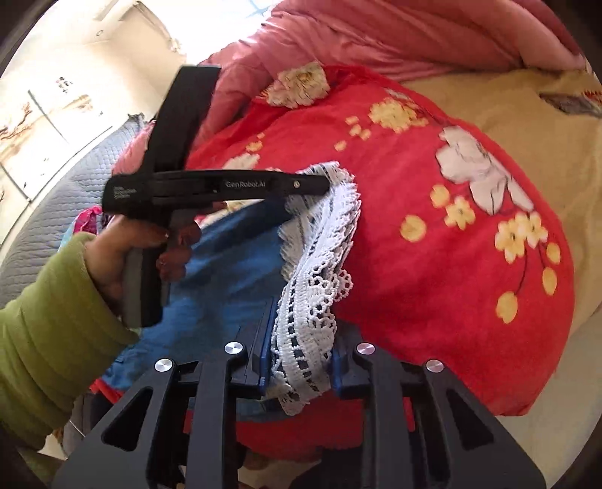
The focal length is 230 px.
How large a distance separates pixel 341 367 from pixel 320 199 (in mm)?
133

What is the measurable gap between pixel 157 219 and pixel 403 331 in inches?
6.55

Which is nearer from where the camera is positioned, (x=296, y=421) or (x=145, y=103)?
(x=296, y=421)

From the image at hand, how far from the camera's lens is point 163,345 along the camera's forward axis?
19.6cm

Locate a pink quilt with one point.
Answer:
(358,34)

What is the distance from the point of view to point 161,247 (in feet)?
0.478

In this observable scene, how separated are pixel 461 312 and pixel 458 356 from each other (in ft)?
0.081

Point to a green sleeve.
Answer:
(49, 338)

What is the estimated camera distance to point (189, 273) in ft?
0.753

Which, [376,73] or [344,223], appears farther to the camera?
[376,73]

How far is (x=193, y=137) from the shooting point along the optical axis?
0.130 m

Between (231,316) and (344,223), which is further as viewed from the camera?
(231,316)

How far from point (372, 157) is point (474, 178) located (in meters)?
0.106

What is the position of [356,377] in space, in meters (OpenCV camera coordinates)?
(0.019, 0.044, 0.068)

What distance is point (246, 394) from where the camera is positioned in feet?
0.214

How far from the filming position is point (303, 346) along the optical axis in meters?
0.085

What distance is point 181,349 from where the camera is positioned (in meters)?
0.182

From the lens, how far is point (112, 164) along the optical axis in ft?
3.947

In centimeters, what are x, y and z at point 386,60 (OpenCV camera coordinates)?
(17.2, -36.5, 31.4)
